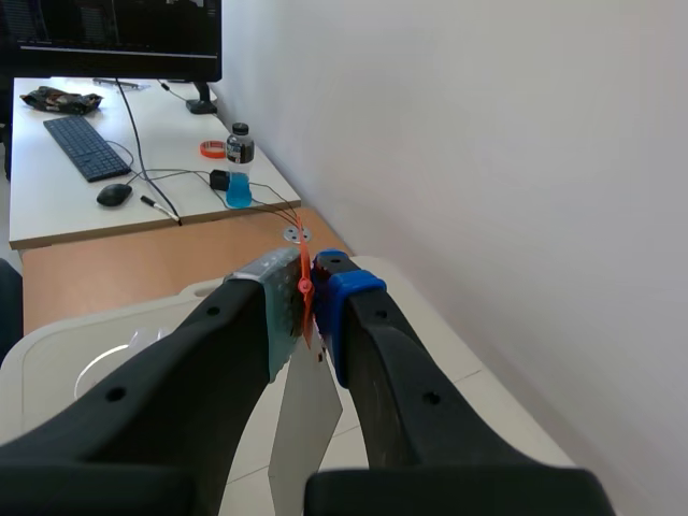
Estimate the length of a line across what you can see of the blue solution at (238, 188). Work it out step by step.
True span ≈ 9.2 cm
Endpoints: (238, 173), (238, 208)
Span in pixels = 208 - 173 = 35 px
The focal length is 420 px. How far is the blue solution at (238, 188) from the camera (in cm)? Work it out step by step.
Depth = focal length · true span / span in pixels = 420 · 9.2 / 35 = 110.4 cm
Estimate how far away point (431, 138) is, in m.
0.773
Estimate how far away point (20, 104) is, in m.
1.379
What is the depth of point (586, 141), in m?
0.543
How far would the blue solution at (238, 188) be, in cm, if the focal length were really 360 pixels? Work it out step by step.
Depth = focal length · true span / span in pixels = 360 · 9.2 / 35 = 94.6 cm
